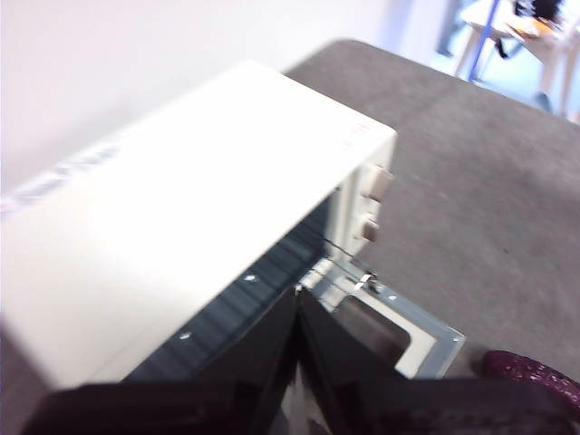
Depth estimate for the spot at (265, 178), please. 37.1 cm.
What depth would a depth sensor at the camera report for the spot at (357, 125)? 42.0 cm.
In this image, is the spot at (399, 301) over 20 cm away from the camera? Yes.
